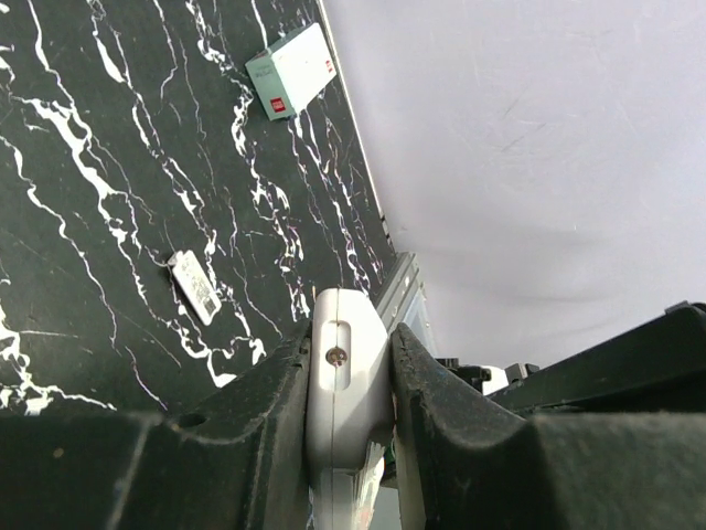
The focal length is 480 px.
the surface at (459, 411) z distance from camera	7.8cm.
camera-to-surface at (432, 220) distance	74.5cm.
farther object (the surface at (565, 263) | the surface at (127, 44))	The surface at (565, 263).
camera-to-surface at (276, 412) distance	7.8cm.
deeper of the surface at (62, 180) and the surface at (481, 84)	The surface at (481, 84).
Euclidean the surface at (276, 412)–the surface at (481, 84)	62.6cm.
estimated 3D distance, the surface at (127, 44) to the surface at (565, 263)	62.0cm.
